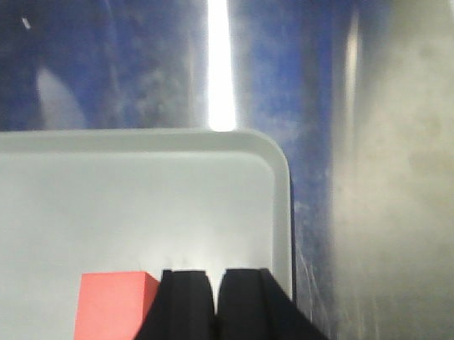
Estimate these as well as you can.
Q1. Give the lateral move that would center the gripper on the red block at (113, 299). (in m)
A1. 0.052 metres to the left, more or less.

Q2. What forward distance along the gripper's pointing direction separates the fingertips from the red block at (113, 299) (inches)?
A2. That'd be 3.0 inches.

